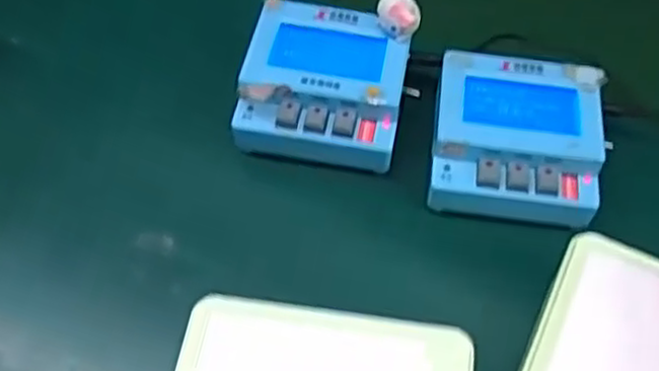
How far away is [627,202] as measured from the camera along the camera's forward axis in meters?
0.51

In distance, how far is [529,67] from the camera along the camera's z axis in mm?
476

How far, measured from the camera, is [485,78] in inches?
18.62

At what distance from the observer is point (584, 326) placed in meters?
0.37

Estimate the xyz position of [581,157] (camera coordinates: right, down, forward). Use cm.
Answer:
(15.0, -1.7, 43.7)

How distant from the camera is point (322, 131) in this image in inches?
18.43

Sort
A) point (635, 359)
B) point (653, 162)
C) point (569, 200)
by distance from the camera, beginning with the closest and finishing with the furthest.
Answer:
1. point (635, 359)
2. point (569, 200)
3. point (653, 162)

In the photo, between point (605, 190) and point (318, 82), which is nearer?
point (318, 82)

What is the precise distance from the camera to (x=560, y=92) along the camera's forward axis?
0.47m

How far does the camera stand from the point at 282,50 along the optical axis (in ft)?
1.60

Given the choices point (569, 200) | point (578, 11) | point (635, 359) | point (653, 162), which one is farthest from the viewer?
point (578, 11)

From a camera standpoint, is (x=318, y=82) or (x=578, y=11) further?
(x=578, y=11)

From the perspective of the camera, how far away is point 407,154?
0.49m

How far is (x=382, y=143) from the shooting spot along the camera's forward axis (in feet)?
1.53

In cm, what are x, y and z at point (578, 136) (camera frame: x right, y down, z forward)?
(15.0, -3.0, 44.4)

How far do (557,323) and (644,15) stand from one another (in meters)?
0.36

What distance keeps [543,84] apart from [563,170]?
0.210 feet

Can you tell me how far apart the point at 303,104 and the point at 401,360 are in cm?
18.1

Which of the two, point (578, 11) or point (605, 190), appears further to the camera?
point (578, 11)

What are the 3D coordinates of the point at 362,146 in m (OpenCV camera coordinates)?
(0.021, -0.024, 0.468)

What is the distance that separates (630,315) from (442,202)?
135mm

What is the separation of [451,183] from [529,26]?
0.20 m
